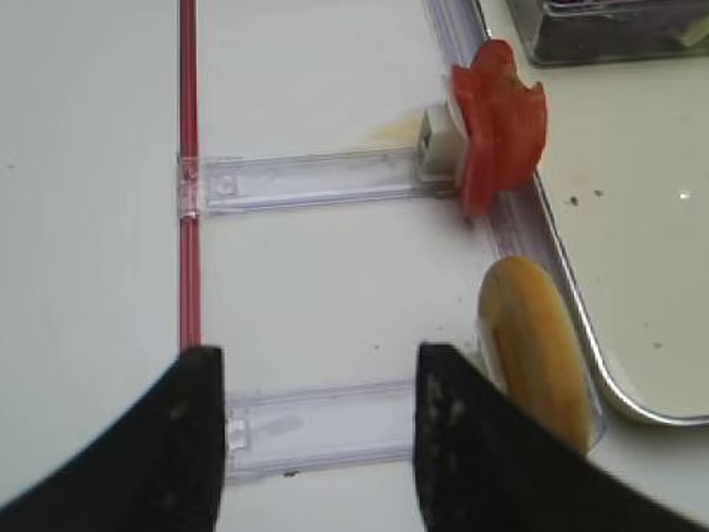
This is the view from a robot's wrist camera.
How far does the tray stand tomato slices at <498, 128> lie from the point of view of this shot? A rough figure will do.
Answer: 368mm.
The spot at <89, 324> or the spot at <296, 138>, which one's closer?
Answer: The spot at <89, 324>.
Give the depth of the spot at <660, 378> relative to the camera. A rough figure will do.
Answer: 357mm.
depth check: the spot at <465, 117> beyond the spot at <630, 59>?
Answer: No.
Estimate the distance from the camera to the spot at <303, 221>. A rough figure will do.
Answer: 395mm.
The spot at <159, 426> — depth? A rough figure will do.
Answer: 89mm.
